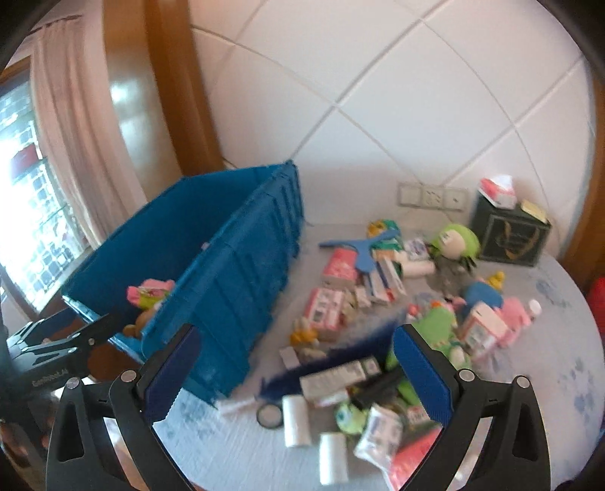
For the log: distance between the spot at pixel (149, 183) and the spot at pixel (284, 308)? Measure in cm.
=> 77.1 cm
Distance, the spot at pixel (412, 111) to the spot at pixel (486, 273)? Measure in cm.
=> 53.3 cm
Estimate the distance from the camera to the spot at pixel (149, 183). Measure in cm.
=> 80.8 cm
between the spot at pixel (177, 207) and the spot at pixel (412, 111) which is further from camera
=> the spot at pixel (177, 207)
